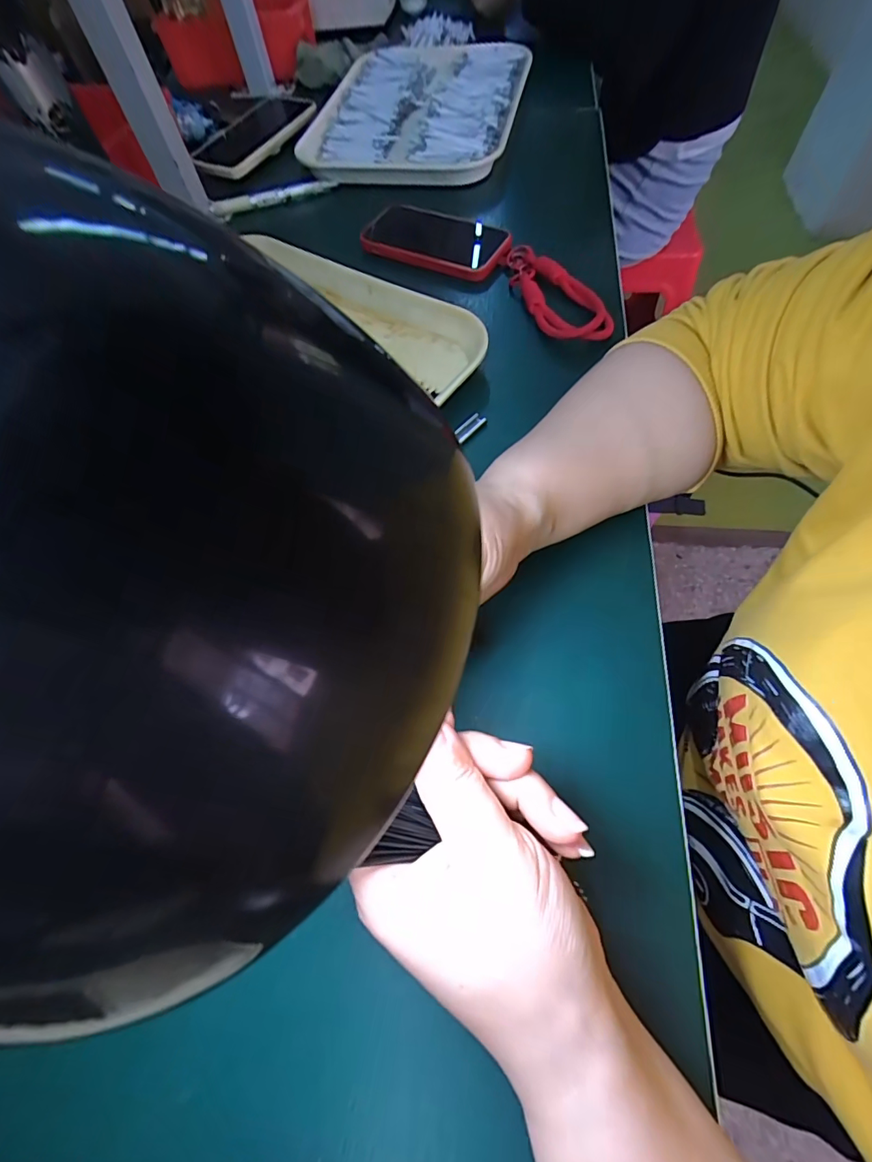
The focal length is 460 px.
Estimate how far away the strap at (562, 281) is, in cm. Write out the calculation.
Endpoints: (506, 255), (610, 338)
Real size ≈ 11.2 cm
Size in the image = √((610 - 506)² + (338 - 255)²) = 133 px
Distance = focal length · real size / size in the image = 460 · 11.2 / 133 = 38.7 cm
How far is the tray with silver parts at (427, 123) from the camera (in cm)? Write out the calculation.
Endpoints: (305, 130), (511, 129)
Real size ≈ 25.4 cm
Size in the image = √((511 - 305)² + (130 - 129)²) = 206 px
Distance = focal length · real size / size in the image = 460 · 25.4 / 206 = 56.7 cm
